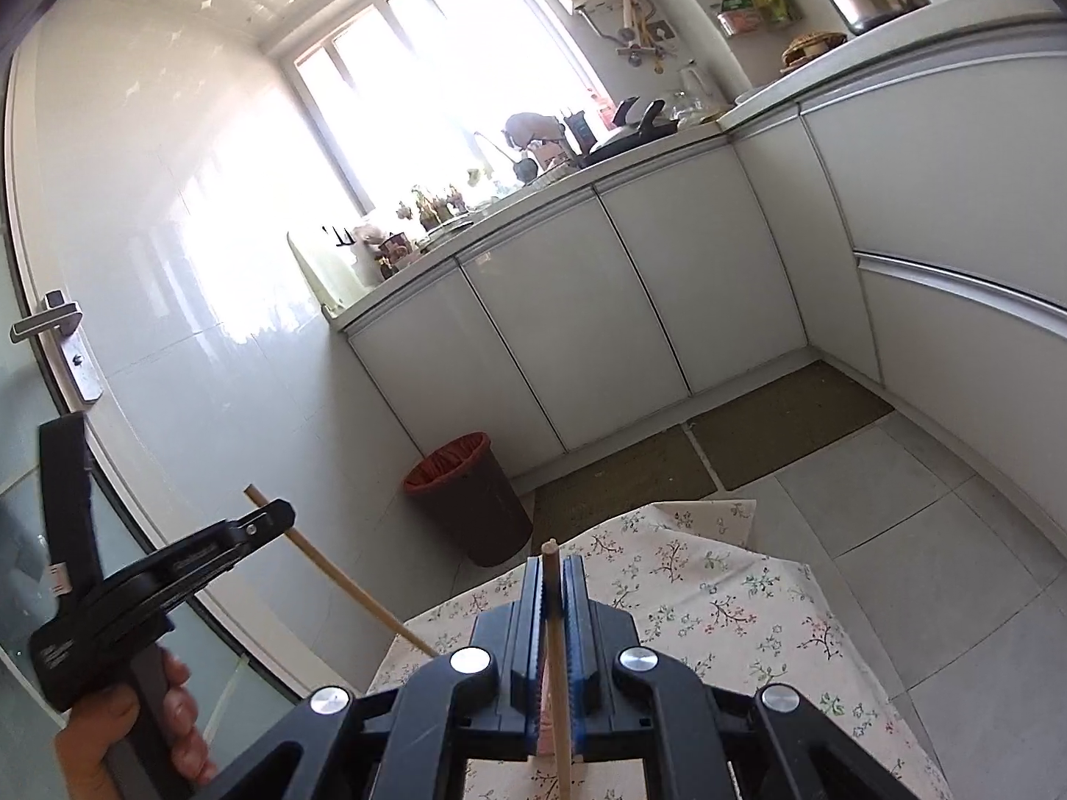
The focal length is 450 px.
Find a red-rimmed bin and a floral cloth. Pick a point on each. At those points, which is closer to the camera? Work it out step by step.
Red-rimmed bin: at (458, 484), depth: about 108.3 cm
Floral cloth: at (748, 620), depth: about 40.7 cm
Comparison: 40.7 < 108.3
Answer: floral cloth
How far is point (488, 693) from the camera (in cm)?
7.2
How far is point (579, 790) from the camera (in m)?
0.336
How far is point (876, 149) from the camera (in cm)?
44.3
